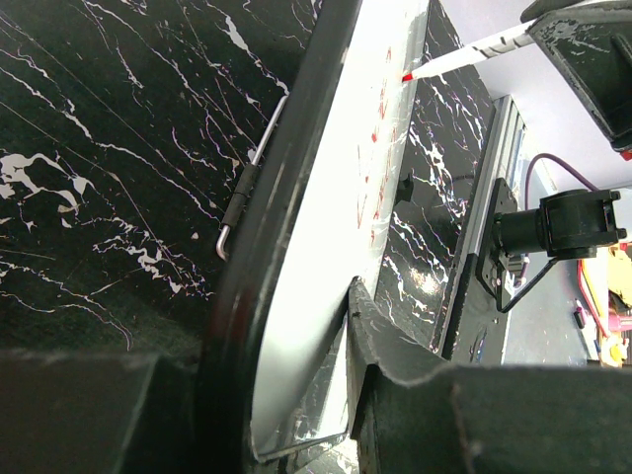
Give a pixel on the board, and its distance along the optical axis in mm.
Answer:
(336, 227), 110 mm

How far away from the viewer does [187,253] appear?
0.837 feet

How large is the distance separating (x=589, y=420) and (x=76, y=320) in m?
0.235

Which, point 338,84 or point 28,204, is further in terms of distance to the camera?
point 28,204

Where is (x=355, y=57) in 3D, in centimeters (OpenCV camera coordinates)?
(1.0, -4.8, 10.1)

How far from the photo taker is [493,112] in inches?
26.22

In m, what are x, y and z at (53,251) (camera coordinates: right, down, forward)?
(-0.142, 0.006, 0.205)

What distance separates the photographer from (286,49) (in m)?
0.344

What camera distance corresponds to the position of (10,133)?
19.9 centimetres

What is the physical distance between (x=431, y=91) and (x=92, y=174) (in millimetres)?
440

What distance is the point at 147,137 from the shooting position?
247 mm

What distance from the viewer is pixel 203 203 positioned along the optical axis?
10.55 inches

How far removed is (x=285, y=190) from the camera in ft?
0.251

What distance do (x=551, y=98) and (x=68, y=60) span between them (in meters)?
0.779

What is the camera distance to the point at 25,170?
0.201 metres

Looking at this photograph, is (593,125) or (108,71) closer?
(108,71)

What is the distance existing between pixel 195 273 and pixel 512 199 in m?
0.556

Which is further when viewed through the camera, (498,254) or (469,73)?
(469,73)
